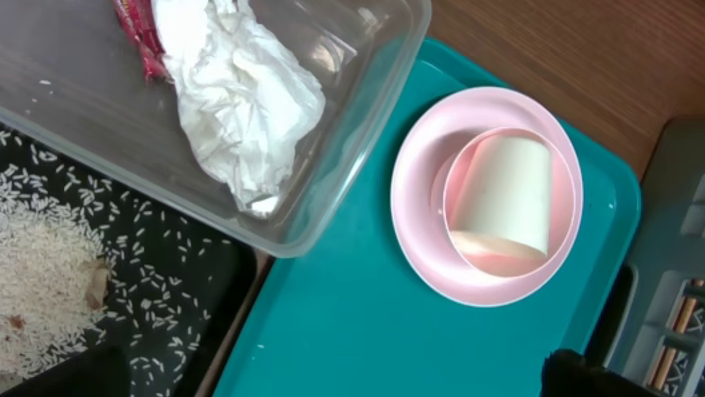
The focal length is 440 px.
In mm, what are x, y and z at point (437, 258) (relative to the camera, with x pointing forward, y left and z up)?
(378, -73, -52)

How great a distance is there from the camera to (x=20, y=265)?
0.959 ft

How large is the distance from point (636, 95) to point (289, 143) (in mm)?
362

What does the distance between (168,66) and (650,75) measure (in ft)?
1.507

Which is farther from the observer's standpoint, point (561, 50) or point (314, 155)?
point (561, 50)

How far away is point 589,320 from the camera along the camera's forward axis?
1.369 feet

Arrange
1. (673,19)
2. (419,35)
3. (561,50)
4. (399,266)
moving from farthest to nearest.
(673,19)
(561,50)
(399,266)
(419,35)

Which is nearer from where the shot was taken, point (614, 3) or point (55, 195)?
point (55, 195)

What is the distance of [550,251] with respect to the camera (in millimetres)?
392

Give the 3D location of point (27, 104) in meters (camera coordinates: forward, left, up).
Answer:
(0.290, 0.224, 0.064)

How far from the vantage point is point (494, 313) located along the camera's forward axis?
0.399 meters

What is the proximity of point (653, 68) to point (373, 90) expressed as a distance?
34.1cm

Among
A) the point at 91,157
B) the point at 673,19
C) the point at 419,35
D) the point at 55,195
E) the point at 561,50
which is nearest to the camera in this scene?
the point at 91,157

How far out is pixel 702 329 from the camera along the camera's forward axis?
344 mm

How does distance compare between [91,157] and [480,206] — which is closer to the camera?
[91,157]

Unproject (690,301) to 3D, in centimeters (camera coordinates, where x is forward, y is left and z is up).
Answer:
(36.5, -28.3, -8.6)

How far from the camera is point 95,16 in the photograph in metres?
0.304

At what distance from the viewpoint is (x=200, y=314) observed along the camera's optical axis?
1.074 feet

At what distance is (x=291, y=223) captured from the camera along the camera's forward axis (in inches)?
12.92

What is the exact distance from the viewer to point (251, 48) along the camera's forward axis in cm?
29.6

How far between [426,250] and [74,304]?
27.6cm

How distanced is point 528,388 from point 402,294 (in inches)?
6.38
